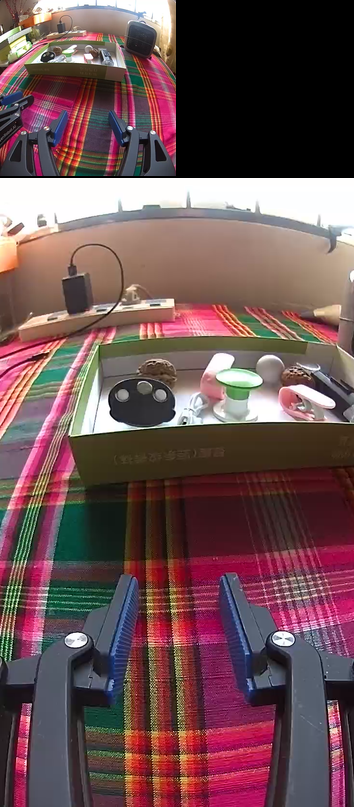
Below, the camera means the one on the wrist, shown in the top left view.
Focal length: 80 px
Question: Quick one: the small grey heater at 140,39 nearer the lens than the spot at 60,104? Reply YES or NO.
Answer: NO

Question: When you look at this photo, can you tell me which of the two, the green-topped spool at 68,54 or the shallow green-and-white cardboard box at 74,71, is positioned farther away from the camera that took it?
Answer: The green-topped spool is the farther one.

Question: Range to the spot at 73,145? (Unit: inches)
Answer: 3.7in from the camera.

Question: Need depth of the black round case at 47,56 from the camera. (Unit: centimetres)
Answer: About 21.0cm.

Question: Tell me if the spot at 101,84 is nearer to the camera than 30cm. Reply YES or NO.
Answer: YES

